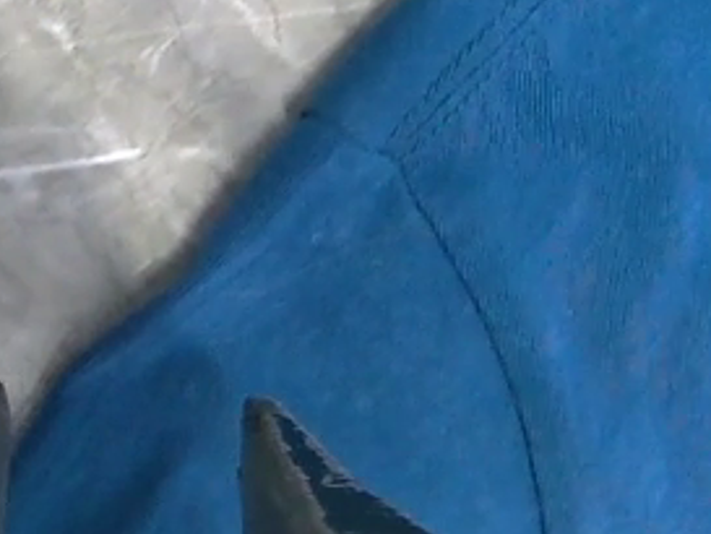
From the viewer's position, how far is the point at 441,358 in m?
0.181

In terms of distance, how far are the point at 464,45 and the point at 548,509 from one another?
9.8 centimetres

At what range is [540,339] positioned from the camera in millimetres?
188

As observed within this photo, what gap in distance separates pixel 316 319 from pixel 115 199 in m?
0.040

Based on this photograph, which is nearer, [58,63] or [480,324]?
[58,63]

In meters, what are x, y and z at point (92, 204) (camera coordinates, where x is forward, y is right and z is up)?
(0.147, -0.039, 0.009)

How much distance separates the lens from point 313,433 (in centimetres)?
17.9

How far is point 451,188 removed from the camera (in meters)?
0.166

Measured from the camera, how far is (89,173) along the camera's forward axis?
0.145 meters

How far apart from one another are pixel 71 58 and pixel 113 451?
0.065 meters

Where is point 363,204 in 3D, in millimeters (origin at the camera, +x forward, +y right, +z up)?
(162, 1, 10)

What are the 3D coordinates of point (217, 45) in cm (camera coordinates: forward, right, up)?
(14.7, -2.0, 3.2)

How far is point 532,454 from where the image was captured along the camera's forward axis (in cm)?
20.1

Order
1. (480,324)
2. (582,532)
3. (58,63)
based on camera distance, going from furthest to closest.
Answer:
(582,532) → (480,324) → (58,63)

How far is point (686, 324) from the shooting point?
0.681 feet

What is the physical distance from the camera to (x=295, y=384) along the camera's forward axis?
173 mm

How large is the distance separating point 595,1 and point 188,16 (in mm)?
65

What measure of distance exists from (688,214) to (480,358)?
0.047 metres

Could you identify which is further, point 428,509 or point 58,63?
point 428,509

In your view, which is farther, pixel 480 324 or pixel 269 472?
pixel 480 324

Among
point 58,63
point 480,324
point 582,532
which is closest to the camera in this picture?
point 58,63

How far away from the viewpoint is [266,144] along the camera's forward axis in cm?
15.7

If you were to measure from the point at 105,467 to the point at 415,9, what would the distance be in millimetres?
87
